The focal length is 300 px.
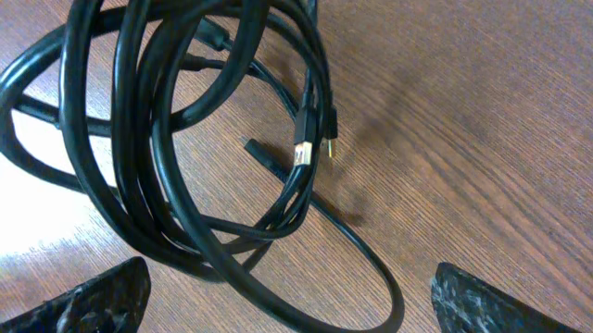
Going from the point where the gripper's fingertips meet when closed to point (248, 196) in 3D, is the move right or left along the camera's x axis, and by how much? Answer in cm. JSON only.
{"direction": "left", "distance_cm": 3.1}

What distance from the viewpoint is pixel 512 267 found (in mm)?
187

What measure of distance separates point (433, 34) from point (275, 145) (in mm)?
142

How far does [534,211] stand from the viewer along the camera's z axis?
19.2cm

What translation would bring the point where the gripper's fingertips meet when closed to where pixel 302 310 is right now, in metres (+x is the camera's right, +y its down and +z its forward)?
(0.006, 0.059, 0.098)

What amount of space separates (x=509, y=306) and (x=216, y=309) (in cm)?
17.8

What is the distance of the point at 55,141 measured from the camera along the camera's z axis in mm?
231

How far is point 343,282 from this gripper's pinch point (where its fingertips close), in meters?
0.11

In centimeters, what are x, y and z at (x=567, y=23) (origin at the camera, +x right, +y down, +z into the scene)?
(19.4, -10.1, 21.2)

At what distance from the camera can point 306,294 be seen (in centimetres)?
19.5

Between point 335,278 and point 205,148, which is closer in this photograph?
point 335,278

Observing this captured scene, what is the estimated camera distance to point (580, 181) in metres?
0.19

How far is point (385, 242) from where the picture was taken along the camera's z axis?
0.20 meters

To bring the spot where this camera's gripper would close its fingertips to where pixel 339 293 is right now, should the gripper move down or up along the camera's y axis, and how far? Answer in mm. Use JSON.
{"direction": "down", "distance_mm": 48}

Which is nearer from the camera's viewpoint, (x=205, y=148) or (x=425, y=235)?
(x=425, y=235)

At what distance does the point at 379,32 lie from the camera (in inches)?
8.78

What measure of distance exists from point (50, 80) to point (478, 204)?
0.34m

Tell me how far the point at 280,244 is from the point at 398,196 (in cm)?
8.6

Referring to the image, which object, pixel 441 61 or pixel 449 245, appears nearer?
pixel 449 245

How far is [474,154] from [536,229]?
2.36 inches

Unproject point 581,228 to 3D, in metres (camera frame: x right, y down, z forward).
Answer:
(0.181, 0.040, 0.188)

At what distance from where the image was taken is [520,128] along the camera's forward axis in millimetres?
202

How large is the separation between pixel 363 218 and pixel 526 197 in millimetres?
106

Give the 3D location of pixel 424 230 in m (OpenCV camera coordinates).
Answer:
(0.085, 0.043, 0.195)

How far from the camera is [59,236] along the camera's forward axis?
0.712ft
